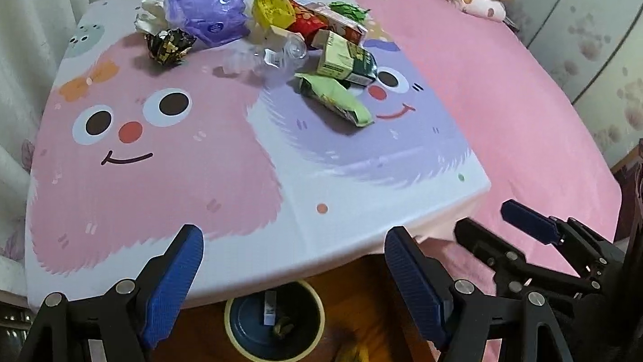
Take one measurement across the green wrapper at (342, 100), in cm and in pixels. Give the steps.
Real span ≈ 13.3 cm
Edges: (296, 74), (372, 118)
Span in the image = √((372 - 296)² + (118 - 74)²) = 88 px
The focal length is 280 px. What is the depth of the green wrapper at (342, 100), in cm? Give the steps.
Depth = focal length × real span / span in the image = 280 × 13.3 / 88 = 42.3 cm
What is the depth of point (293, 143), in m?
0.36
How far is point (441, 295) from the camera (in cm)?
6.9
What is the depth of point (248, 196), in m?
0.31
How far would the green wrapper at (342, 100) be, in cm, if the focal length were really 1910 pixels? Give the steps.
Depth = focal length × real span / span in the image = 1910 × 13.3 / 88 = 288.7 cm
